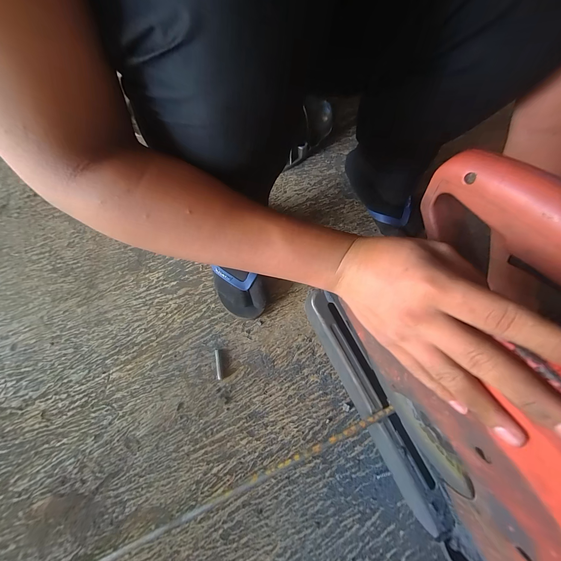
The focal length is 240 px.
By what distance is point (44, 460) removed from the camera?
1.448 ft

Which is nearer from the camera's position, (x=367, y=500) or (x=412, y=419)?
(x=412, y=419)

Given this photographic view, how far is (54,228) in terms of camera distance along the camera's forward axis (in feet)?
1.829

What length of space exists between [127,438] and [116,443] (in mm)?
21

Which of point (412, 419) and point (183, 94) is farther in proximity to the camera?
point (412, 419)

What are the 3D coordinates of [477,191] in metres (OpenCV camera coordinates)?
(0.150, -0.067, 0.186)

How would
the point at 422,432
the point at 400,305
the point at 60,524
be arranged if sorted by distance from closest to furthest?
1. the point at 400,305
2. the point at 422,432
3. the point at 60,524

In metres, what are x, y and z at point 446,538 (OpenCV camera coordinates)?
(0.241, 0.375, 0.356)

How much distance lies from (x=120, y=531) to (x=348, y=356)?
491mm

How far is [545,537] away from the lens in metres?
0.158

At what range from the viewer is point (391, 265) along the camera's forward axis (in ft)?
0.558

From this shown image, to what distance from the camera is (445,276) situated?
0.144m

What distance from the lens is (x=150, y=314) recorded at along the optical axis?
1.691 feet

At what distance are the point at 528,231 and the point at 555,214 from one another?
1.8cm

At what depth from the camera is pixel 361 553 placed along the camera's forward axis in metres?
0.415

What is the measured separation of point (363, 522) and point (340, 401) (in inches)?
7.69

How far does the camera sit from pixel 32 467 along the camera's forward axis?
17.22 inches

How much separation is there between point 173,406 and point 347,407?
332mm

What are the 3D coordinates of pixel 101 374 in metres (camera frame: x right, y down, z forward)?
(-0.353, 0.185, 0.483)

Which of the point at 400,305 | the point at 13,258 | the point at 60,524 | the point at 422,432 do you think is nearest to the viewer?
the point at 400,305

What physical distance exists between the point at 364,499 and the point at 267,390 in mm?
250

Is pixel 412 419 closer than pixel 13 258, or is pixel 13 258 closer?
pixel 412 419

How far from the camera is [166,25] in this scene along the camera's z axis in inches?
4.58
